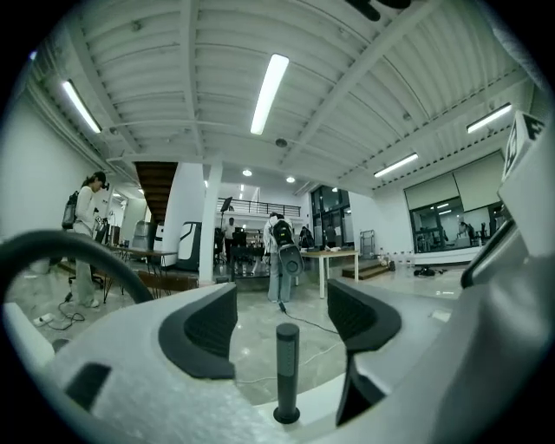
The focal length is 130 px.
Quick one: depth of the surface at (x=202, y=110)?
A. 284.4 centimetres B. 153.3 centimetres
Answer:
B. 153.3 centimetres
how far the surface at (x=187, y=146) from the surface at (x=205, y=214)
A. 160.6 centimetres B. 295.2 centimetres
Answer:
A. 160.6 centimetres
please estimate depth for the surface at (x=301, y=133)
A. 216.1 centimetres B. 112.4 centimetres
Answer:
A. 216.1 centimetres
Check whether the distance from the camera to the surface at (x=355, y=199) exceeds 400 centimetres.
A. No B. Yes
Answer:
B. Yes
